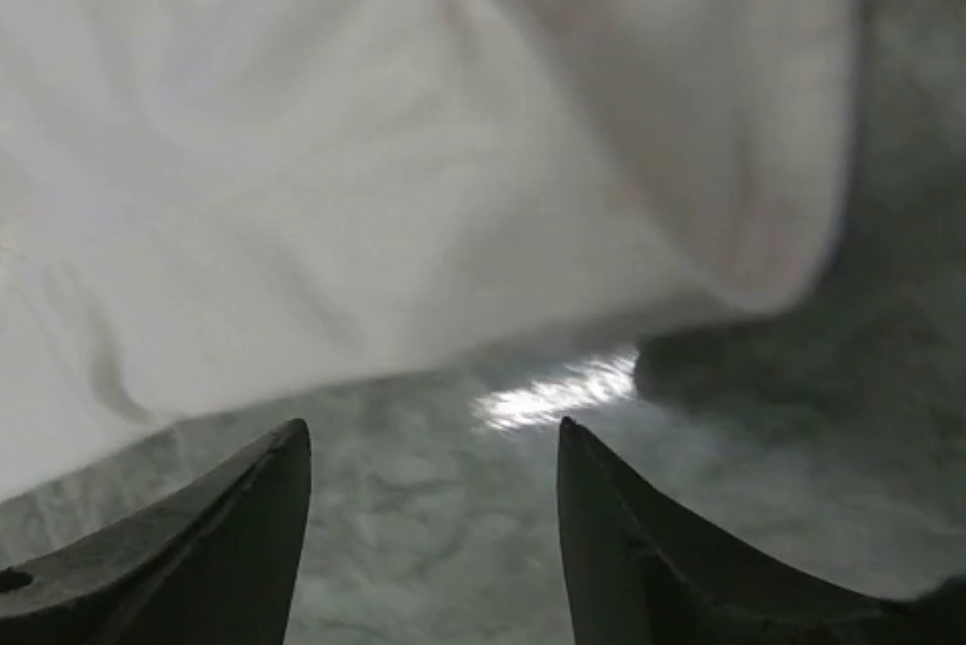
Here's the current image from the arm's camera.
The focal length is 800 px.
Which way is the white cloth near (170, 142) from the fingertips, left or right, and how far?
Maybe 6.7 centimeters to the left.
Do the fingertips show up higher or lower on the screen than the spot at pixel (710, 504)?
In the shot, the fingertips appear higher than the spot at pixel (710, 504).
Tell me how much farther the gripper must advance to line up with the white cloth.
About 8.1 centimeters, forward only.
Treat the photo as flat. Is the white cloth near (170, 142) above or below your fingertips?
The white cloth near (170, 142) appears above the fingertips in the photo.
